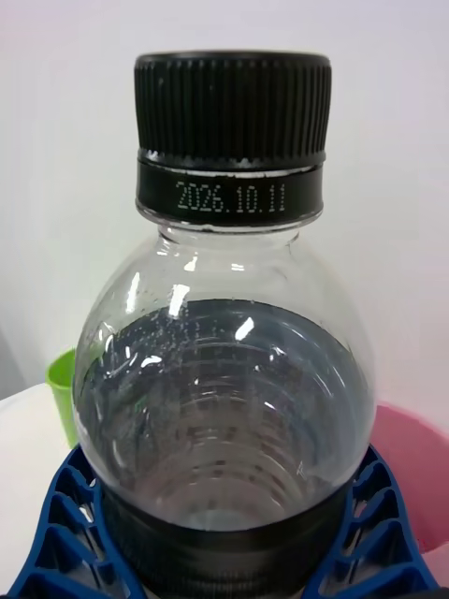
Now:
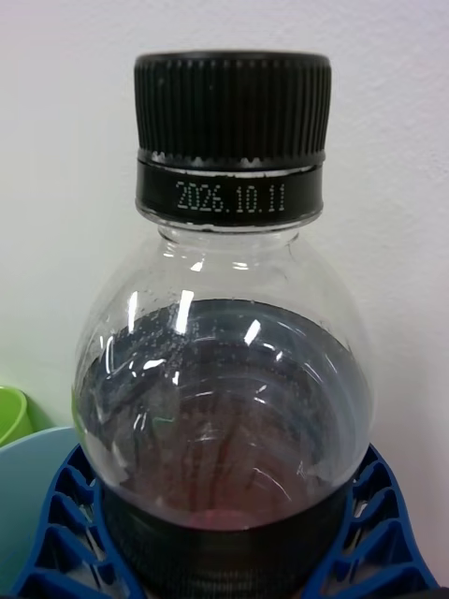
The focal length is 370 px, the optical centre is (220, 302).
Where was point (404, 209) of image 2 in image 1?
out of view
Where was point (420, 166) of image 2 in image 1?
out of view
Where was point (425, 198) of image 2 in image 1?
out of view
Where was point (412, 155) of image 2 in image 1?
out of view
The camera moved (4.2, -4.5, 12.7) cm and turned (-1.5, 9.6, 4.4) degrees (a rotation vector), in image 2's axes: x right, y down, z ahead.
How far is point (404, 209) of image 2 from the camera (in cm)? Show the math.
Same point in image 1: out of view, so can't triangulate
Estimated depth ~ 17.2 cm
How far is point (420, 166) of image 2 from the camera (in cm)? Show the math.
Same point in image 1: out of view, so can't triangulate
Estimated depth ~ 16.1 cm
